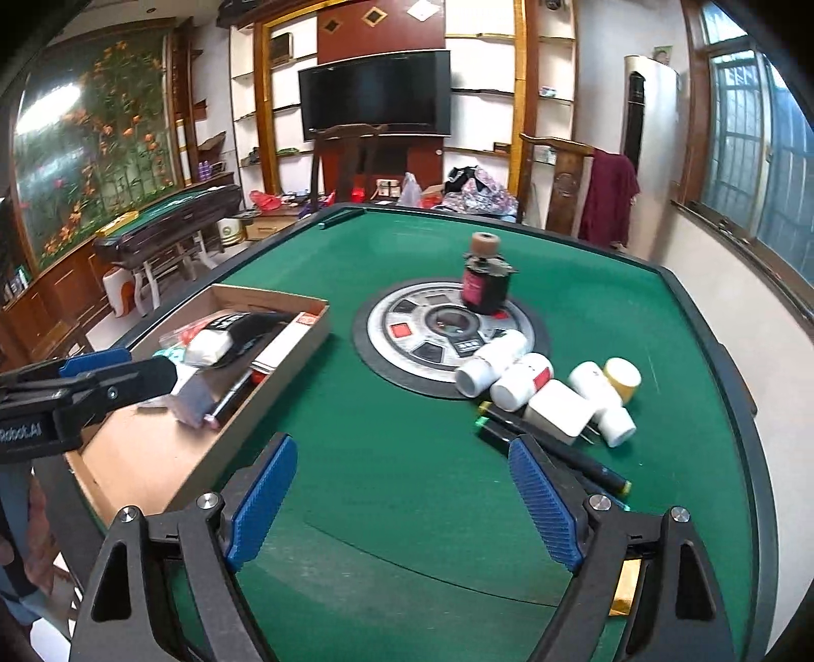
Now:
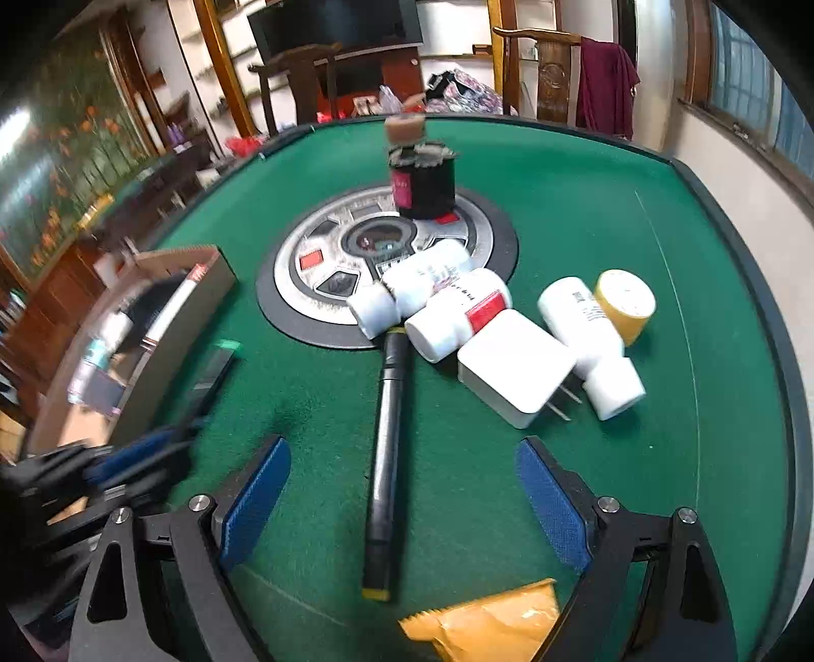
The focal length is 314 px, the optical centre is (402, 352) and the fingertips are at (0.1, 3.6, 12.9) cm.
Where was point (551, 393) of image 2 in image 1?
[582, 428]
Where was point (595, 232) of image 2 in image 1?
[600, 331]
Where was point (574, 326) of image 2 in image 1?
[593, 390]
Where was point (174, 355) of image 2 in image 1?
[281, 381]
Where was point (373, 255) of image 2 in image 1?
[450, 335]
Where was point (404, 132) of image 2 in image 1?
[486, 248]
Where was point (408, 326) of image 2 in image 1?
[496, 387]
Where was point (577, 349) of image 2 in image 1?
[595, 403]
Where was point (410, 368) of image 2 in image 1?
[492, 414]
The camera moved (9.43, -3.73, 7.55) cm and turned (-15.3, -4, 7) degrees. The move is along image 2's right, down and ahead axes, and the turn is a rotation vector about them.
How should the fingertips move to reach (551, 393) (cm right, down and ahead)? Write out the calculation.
Match in image 1: (582, 428)
Lens distortion: too large to triangulate
Depth: about 14.2 cm
Right of the camera: about 7.4 cm
Down from the camera: about 2.0 cm
Offset = (right, down, depth) - fingertips = (7.4, 2.0, 14.2) - (0.1, 3.6, 12.9) = (7.3, -1.6, 1.3) cm
Between the fingers? no
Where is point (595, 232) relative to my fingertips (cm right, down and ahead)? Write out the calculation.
Match in image 1: (600, 331)
Lens distortion: too large to triangulate
Depth: about 23.7 cm
Right of the camera: about 18.1 cm
Down from the camera: about -11.2 cm
Offset = (right, down, depth) - fingertips = (18.1, -11.2, 23.7) - (0.1, 3.6, 12.9) = (18.0, -14.8, 10.8) cm
Between the fingers? no
